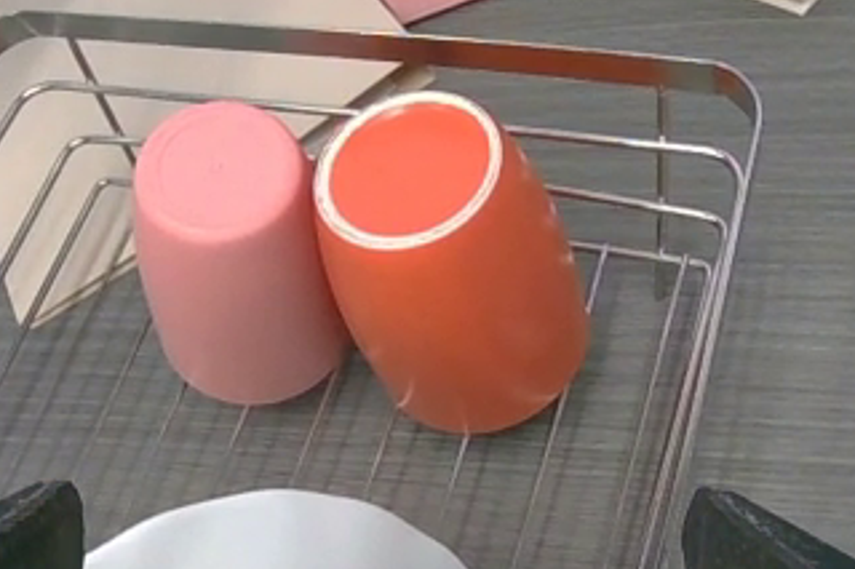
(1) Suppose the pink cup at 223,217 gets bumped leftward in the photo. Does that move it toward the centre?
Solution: no
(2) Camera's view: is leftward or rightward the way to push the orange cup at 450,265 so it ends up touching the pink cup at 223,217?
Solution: leftward
